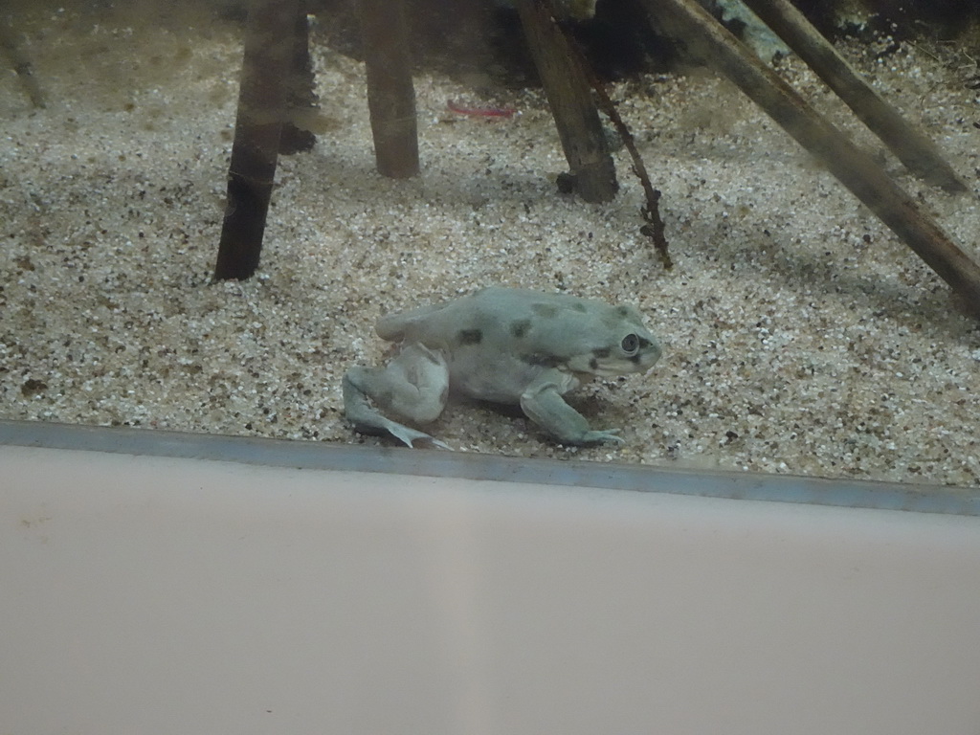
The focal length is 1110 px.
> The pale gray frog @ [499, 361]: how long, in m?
Maybe 0.090 m.
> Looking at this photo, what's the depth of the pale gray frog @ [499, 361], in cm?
Looks like 31.9 cm.
